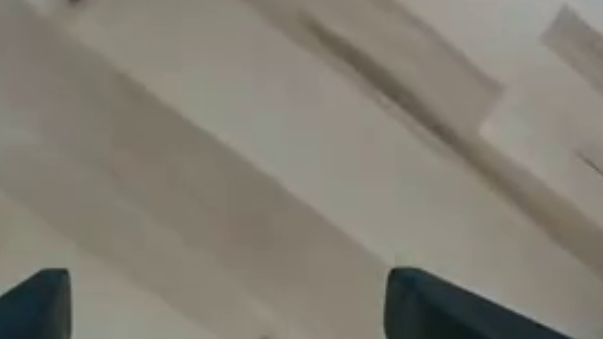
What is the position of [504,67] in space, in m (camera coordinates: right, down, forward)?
(0.055, -0.028, 0.213)

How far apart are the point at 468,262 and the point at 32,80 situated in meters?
0.130

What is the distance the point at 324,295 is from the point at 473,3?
0.296ft

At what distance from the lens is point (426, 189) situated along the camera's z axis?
0.209 metres

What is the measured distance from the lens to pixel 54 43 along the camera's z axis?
180mm

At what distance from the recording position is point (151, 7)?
18.6cm

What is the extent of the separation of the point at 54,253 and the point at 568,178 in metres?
0.146

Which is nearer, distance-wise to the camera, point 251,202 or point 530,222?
point 251,202

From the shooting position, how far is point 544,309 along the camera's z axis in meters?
0.220

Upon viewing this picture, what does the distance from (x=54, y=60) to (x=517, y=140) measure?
0.130 meters

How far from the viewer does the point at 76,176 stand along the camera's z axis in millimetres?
183

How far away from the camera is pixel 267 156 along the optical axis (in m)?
0.196

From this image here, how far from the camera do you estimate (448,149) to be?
21.0 cm

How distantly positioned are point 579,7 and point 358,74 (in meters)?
0.067

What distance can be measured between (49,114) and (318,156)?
0.239ft

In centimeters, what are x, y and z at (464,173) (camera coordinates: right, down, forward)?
(4.4, 0.1, 21.1)

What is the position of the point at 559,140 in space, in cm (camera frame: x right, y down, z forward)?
(7.1, -0.8, 21.8)

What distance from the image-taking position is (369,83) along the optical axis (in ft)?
0.665

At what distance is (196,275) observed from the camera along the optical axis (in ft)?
0.634
